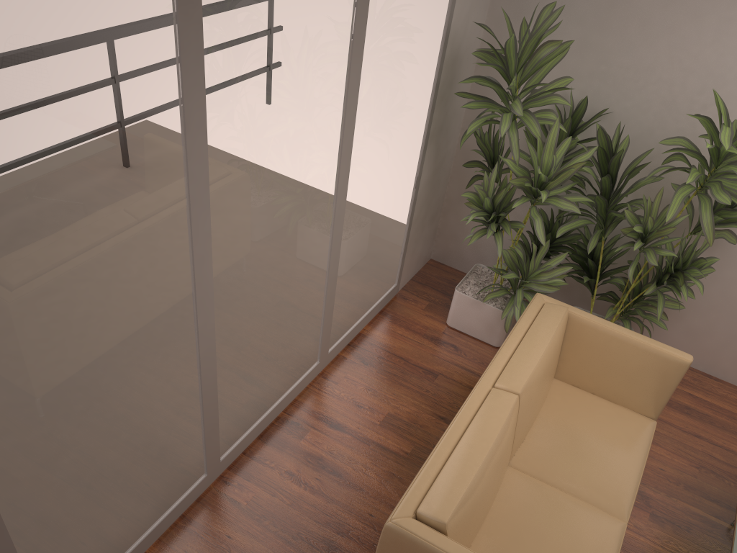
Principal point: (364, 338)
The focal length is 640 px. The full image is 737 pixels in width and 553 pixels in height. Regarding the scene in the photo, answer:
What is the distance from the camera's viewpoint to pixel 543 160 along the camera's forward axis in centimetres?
335

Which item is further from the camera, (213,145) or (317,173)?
(317,173)

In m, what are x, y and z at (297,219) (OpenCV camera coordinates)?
(-0.30, -0.54, 2.89)

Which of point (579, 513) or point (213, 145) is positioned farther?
point (579, 513)

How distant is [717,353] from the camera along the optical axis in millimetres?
4319

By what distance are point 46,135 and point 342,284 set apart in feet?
7.25

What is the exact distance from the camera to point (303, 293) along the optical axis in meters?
3.26

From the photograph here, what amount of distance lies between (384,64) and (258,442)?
2.05m

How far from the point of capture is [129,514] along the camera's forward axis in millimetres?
2676

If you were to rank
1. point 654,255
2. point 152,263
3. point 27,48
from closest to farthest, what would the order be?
point 27,48 < point 152,263 < point 654,255

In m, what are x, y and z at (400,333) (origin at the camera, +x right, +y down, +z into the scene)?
(0.25, -0.04, 4.36)

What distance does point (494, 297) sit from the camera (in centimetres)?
409

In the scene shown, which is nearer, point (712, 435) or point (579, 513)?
point (579, 513)

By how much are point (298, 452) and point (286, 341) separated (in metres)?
0.63

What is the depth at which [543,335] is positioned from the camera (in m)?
3.18

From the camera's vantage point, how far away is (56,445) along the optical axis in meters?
2.09

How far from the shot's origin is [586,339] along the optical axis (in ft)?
11.3

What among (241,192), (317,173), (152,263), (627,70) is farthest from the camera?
(627,70)

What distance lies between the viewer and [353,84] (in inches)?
110

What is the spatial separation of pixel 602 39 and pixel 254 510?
3266 mm

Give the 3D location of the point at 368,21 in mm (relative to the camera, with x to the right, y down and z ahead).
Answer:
(22, -1348, 2708)

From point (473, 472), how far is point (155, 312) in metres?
1.34

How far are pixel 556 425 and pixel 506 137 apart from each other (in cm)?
205
